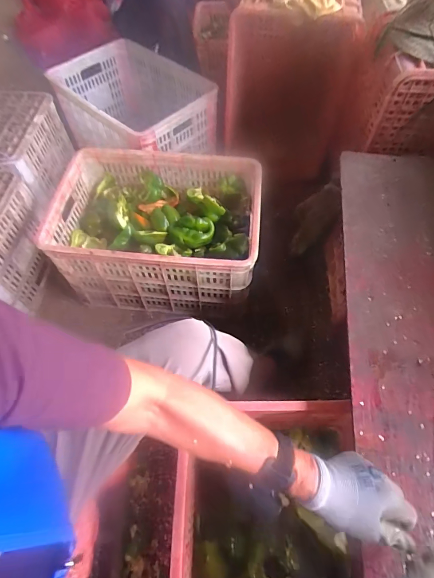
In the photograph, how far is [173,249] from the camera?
2.872 ft

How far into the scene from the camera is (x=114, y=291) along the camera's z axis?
925 millimetres

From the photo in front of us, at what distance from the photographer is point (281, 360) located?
34.55 inches

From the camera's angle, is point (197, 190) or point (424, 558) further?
point (197, 190)

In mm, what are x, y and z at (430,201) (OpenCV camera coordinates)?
(462, -189, 714)

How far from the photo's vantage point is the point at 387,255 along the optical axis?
0.638 m

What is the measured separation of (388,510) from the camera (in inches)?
13.85

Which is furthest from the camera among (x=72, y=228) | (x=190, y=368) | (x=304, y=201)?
(x=304, y=201)

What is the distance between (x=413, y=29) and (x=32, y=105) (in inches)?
46.32

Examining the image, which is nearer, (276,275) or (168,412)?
(168,412)

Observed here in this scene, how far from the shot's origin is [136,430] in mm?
355

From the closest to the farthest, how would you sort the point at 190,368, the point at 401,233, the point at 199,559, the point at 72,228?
the point at 190,368 < the point at 199,559 < the point at 401,233 < the point at 72,228

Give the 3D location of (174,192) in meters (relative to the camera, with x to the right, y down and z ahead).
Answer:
(-0.133, -0.301, 1.023)

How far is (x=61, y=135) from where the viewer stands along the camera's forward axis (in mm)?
1256

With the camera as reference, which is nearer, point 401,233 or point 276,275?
point 401,233

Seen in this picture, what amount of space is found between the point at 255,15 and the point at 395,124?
2.784 ft

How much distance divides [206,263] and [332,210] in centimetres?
46.6

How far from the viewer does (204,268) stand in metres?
0.726

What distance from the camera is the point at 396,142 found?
88.7 cm

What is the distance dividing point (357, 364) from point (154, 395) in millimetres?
341

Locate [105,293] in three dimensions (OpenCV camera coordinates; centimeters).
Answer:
(-31.8, 1.3, 94.3)

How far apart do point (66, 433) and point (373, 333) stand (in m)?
0.479

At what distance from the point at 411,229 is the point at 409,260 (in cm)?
8.3
